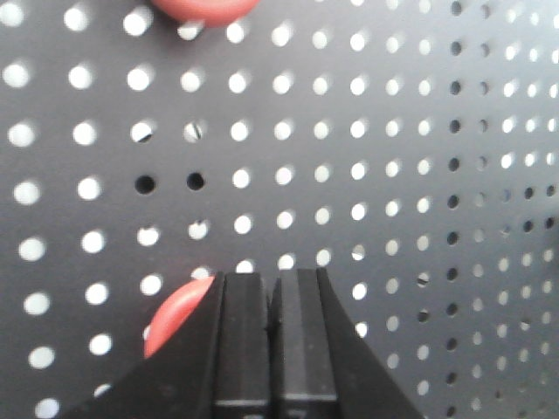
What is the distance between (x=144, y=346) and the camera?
143mm

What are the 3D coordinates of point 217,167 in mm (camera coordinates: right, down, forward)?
(-18, -8, 145)

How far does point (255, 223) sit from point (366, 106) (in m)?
0.06

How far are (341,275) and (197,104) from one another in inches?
3.35

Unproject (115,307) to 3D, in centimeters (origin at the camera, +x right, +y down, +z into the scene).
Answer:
(-4.9, 3.7, 13.7)

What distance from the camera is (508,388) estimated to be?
8.40 inches

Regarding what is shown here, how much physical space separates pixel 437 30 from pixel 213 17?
0.323ft

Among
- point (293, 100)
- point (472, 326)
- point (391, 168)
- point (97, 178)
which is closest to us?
point (97, 178)

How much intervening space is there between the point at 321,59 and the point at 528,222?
0.14 metres

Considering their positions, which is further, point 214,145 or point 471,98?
point 471,98

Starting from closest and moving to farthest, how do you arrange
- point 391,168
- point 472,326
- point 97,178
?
1. point 97,178
2. point 391,168
3. point 472,326

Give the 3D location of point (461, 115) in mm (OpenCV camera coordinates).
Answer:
(81, -32, 184)

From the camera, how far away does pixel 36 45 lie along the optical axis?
0.398 feet

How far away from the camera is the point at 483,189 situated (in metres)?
0.19

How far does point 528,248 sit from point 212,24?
0.591 feet

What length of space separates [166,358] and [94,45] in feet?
0.31

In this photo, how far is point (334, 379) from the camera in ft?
0.23

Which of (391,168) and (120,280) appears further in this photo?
(391,168)

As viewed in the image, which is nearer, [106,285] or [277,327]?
[277,327]

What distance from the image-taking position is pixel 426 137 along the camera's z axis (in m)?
0.18

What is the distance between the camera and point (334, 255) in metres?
0.17

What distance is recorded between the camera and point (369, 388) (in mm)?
68

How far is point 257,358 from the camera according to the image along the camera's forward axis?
7.9cm
